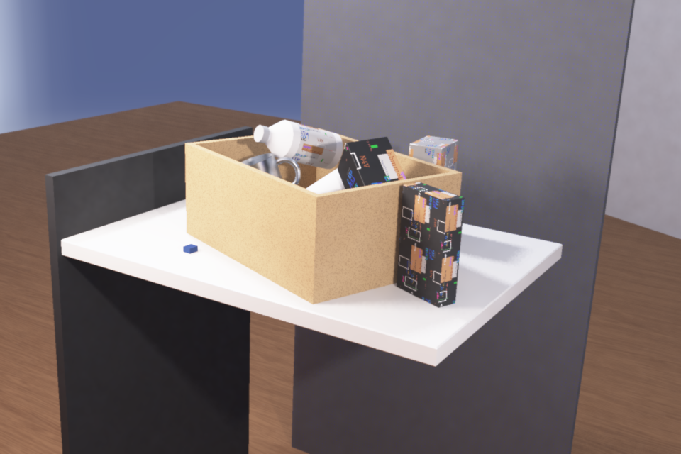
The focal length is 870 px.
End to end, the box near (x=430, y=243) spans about 0.18 m.
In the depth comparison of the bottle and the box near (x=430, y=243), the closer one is the box.
